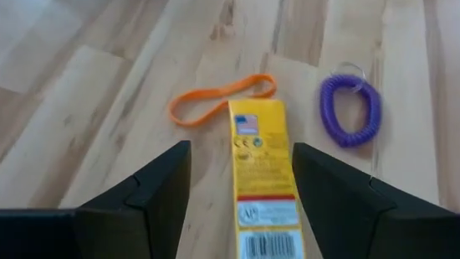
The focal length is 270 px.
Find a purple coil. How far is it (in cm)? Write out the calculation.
Pixel: (347, 140)
Edges: (320, 111), (380, 111)
Size in the image = 380 - 320 = 60 px
Actual size: about 4.3 cm
Depth = focal length * actual size / size in the image = 270 * 4.3 / 60 = 19.4 cm
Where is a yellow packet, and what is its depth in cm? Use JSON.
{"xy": [269, 238], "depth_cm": 14.1}
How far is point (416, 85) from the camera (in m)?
0.208
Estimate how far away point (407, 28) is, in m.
0.234
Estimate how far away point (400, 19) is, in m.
0.239
